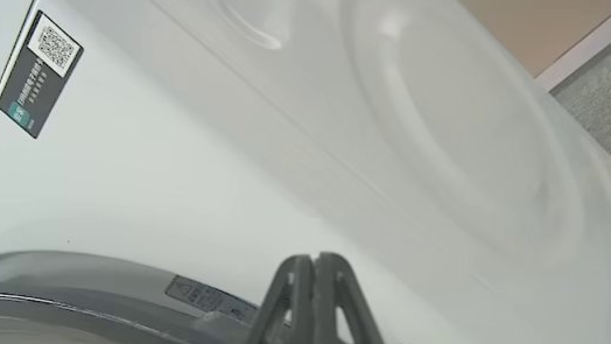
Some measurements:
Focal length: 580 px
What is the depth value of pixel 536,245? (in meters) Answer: Roughly 0.415 m
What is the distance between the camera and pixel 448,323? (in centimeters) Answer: Roughly 30.4 cm
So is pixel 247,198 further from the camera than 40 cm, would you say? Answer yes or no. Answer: No
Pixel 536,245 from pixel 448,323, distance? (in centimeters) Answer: Roughly 14.7 cm
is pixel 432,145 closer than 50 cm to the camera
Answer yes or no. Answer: Yes
